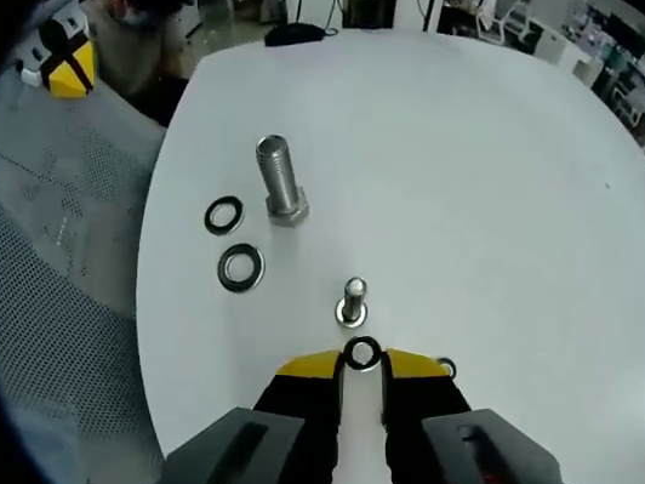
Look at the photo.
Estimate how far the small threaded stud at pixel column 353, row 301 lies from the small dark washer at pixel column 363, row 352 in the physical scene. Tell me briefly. Approximately 3.8 centimetres.
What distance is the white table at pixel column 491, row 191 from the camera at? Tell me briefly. 19.4 centimetres or so.
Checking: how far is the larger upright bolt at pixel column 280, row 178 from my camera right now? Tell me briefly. Somewhere near 15.0 centimetres.
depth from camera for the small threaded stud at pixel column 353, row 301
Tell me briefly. Depth: 11.3 centimetres.
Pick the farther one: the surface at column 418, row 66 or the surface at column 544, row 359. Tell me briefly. That would be the surface at column 418, row 66.
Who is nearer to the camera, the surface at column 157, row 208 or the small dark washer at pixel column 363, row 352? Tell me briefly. The small dark washer at pixel column 363, row 352 is the nearer one.
